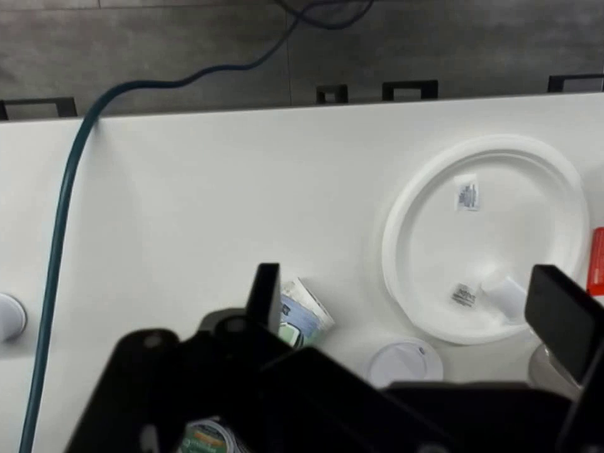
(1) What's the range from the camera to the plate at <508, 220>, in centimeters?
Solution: 48.1 centimeters
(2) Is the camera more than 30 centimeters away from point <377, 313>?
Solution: yep
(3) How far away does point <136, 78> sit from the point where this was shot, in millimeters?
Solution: 1201 millimeters
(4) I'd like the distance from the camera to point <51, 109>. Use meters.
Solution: 1.021 meters
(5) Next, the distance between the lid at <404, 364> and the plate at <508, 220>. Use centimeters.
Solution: 19.2 centimeters
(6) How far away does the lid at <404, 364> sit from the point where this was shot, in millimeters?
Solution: 507 millimeters
